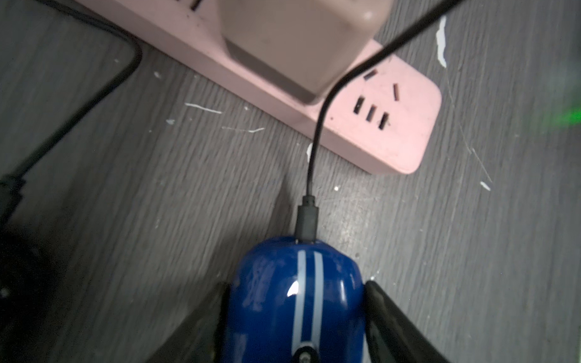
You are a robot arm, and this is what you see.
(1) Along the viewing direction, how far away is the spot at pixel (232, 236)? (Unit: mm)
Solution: 101 mm
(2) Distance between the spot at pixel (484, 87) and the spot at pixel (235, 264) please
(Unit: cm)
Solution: 18.3 cm
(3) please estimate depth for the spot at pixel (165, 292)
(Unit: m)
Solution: 0.094 m
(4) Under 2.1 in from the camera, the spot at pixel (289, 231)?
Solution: No
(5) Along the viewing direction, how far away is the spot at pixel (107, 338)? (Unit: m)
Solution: 0.089 m
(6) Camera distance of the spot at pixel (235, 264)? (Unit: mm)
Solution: 100 mm
